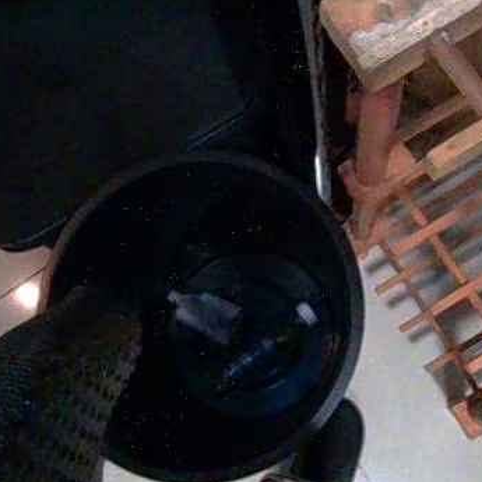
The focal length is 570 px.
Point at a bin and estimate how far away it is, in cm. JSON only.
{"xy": [349, 280], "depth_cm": 39.4}
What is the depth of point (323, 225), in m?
0.409
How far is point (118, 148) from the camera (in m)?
0.434
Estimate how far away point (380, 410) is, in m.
0.627
